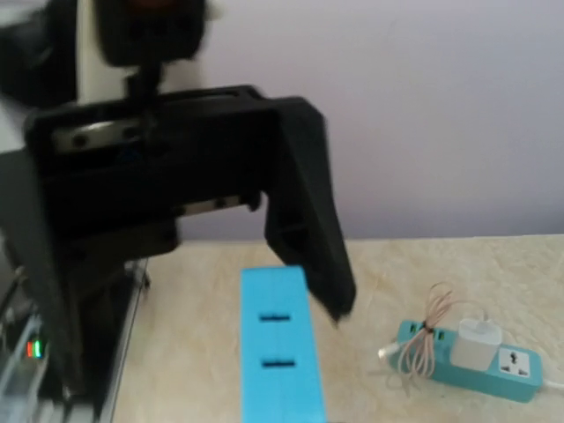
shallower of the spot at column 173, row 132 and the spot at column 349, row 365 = the spot at column 173, row 132
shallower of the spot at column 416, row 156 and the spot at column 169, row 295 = the spot at column 169, row 295
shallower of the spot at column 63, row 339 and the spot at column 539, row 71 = the spot at column 63, row 339
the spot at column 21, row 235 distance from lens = 12 centimeters
